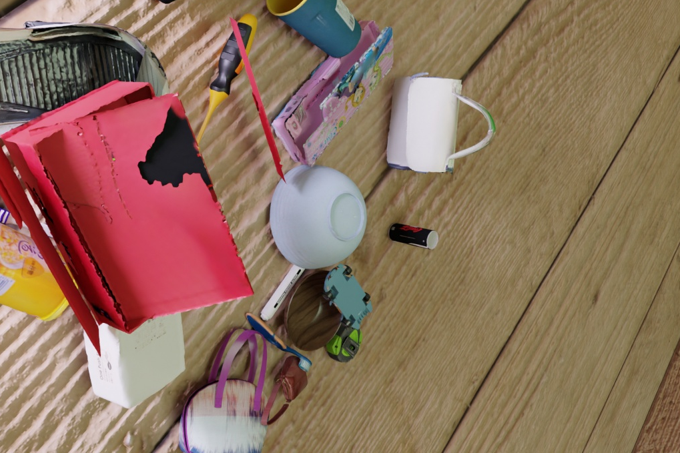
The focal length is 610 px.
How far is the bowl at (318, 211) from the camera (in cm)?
84.4
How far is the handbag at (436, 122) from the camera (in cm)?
92.9
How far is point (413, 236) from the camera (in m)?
0.99
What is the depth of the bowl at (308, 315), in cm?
89.3
